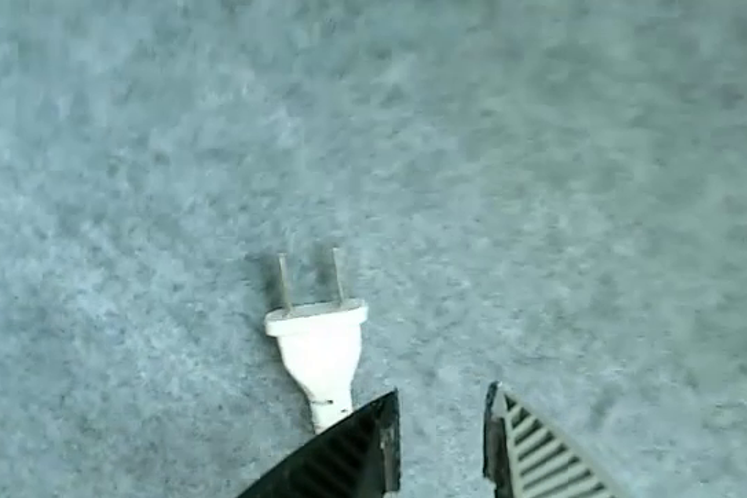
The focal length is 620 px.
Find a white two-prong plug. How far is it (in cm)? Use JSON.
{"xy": [318, 334], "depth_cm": 15.3}
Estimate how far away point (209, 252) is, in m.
0.156
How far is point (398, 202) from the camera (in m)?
0.158
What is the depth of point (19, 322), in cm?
15.4
